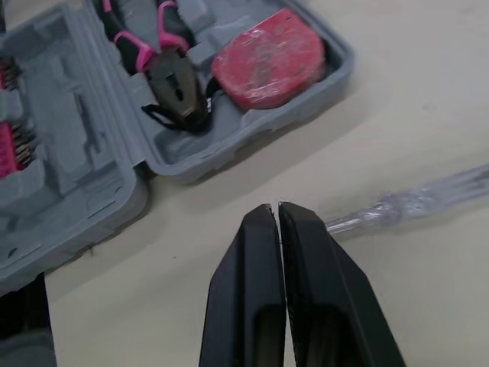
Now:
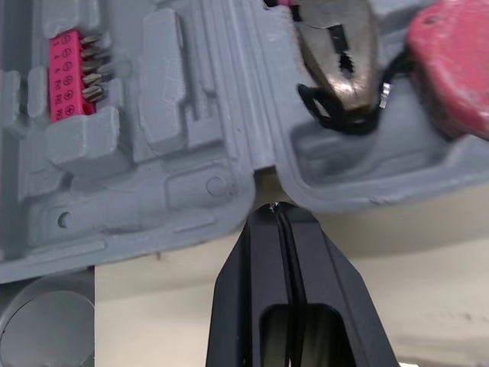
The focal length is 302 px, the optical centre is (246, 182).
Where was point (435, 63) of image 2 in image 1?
[222, 79]
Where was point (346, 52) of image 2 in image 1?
[177, 87]
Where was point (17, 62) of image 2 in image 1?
out of view
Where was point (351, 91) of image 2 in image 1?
[183, 106]
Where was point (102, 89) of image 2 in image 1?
[30, 153]
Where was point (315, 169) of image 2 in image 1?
[176, 157]
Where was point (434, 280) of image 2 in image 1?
[259, 197]
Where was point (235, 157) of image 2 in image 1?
[121, 162]
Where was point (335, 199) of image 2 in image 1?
[181, 165]
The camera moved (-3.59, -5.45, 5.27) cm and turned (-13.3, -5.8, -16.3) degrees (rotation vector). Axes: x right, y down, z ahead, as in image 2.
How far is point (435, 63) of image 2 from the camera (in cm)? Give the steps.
Match in image 1: (222, 79)
Lens distortion: small
Without the rotation = (222, 79) rotated by (13.3, 5.8, 16.3) degrees = (296, -6)
Disparity in x = 296 - 435 = -139 px
Pixels from centre = 296 - 246 = 50 px
Depth = (focal length * move right - pixels from centre * move ahead) / disparity = (302 * (-3.59) - 50 * 5.27) / (-139) = (-1084.18 - 263.5) / (-139) = -1347.68 / (-139) = 9.7 cm
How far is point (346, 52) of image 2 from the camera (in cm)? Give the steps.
Match in image 1: (177, 87)
Lens distortion: small
Without the rotation = (177, 87) rotated by (13.3, 5.8, 16.3) degrees = (245, -8)
Disparity in x = 245 - 346 = -101 px
Pixels from centre = 245 - 246 = -1 px
Depth = (focal length * move right - pixels from centre * move ahead) / disparity = (302 * (-3.59) - (-1) * 5.27) / (-101) = (-1084.18 - (-5.27)) / (-101) = -1078.91 / (-101) = 10.7 cm
